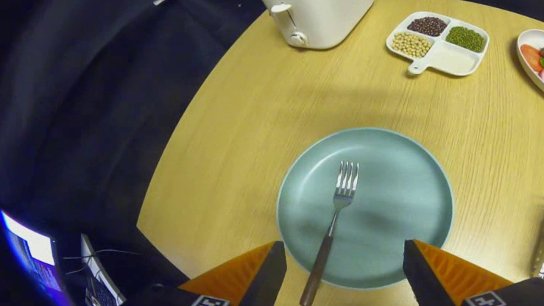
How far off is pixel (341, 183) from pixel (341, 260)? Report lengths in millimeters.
Approximately 106 mm
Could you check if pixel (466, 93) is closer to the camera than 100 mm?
No
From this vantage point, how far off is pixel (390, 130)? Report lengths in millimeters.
Approximately 255 mm
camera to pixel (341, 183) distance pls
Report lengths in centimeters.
Approximately 27.7 cm
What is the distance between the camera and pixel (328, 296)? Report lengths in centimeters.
Approximately 23.9 cm
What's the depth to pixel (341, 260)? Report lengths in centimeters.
Approximately 24.1 cm
